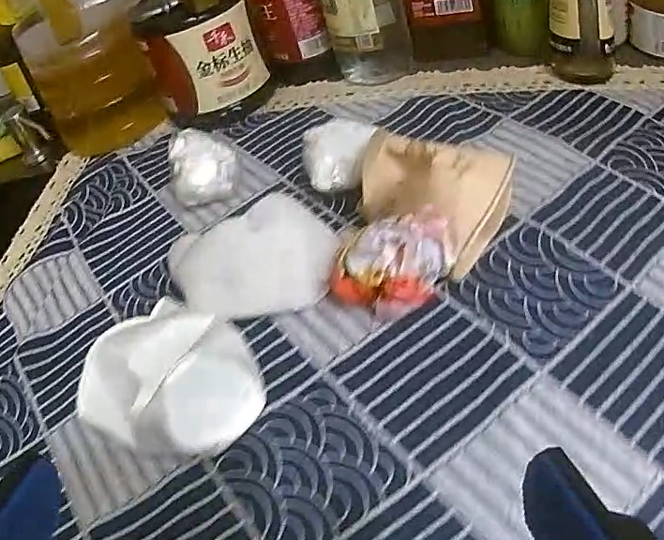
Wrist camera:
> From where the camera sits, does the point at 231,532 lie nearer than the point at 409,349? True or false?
true
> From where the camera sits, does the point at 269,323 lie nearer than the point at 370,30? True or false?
true
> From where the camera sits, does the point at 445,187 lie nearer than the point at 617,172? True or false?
true
